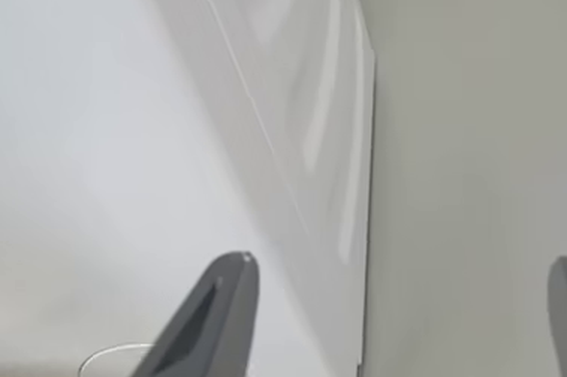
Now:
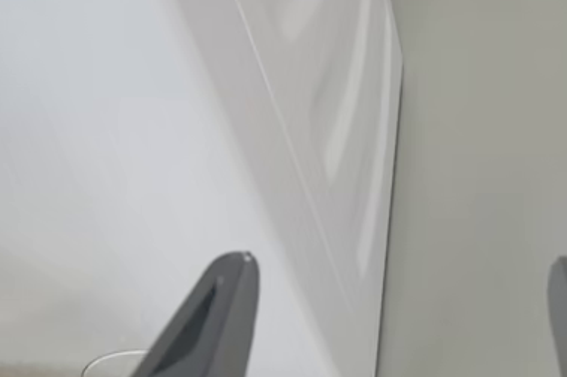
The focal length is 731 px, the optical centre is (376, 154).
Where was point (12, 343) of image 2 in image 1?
[11, 344]
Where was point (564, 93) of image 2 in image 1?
[532, 83]
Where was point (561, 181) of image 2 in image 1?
[532, 167]
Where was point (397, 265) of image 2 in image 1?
[378, 255]
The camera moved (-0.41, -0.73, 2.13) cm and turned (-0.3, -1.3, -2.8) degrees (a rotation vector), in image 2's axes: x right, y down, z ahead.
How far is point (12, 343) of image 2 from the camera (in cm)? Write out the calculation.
Same point in image 1: (11, 344)
Lens distortion: small
Corrected for the turn = (11, 344) rotated by (0.3, 1.3, 2.8) degrees = (23, 320)
Disparity in y = 320 - 343 = -23 px
Pixels from centre = 320 - 154 = 166 px
Depth = (focal length × move down - pixels from centre × move ahead) / disparity = (731 × (-0.73) - 166 × 2.13) / (-23) = (-533.63 - 353.58) / (-23) = -887.21 / (-23) = 38.6 cm
